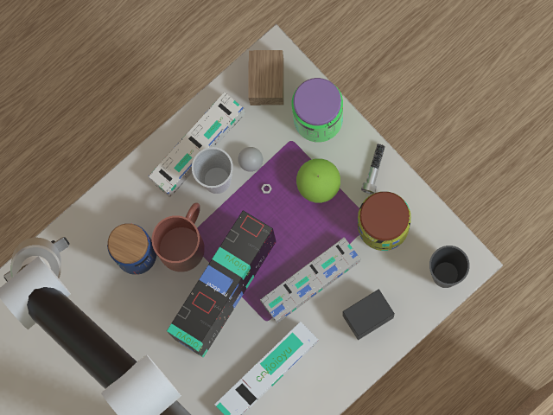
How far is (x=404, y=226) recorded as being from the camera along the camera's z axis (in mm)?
2968

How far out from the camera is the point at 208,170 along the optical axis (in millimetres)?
3100

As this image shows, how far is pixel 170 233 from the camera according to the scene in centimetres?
308.3

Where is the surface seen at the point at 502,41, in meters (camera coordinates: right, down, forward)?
(0.509, -0.373, 4.051)

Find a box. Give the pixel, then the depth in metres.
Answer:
(310,280), 3.025 metres

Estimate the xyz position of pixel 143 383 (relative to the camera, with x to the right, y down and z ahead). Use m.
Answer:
(-0.181, 0.238, 2.435)

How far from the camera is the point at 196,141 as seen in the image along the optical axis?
307.1 centimetres

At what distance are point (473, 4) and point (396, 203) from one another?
1208mm

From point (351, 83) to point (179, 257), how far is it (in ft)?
3.58

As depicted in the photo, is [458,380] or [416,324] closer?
[416,324]

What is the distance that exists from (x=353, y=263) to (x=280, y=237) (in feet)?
0.46

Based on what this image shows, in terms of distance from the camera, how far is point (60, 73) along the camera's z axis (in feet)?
13.38

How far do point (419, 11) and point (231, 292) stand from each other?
1.35 meters

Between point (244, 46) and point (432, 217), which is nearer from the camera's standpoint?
point (432, 217)

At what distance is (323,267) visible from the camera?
3.03m

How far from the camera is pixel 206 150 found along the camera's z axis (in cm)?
300.0

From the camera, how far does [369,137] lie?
3.10m

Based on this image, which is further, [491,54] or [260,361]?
[491,54]
